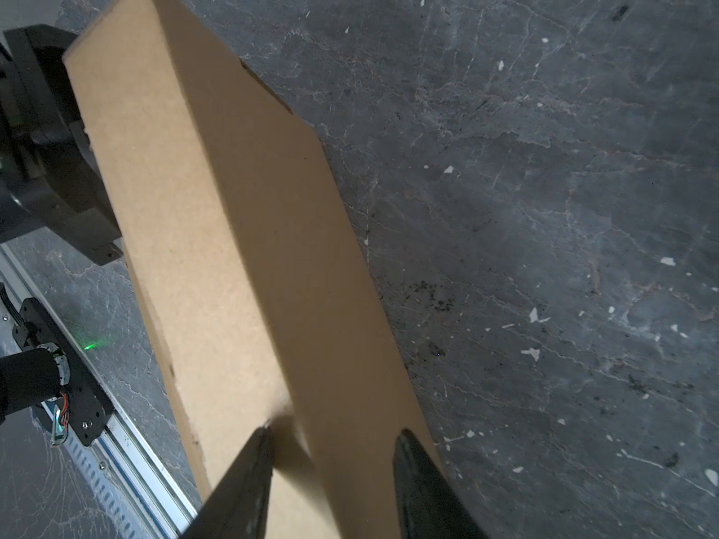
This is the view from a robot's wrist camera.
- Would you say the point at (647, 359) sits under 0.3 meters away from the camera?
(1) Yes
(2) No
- 1
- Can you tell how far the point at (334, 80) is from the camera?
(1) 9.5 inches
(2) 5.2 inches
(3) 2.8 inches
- 1
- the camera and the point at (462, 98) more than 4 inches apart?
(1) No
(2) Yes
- 2
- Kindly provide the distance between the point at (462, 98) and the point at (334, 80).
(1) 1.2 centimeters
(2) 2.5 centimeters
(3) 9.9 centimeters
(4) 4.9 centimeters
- 3
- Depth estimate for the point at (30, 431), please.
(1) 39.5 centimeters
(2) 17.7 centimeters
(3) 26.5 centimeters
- 1
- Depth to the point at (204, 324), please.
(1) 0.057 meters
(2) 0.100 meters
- 2
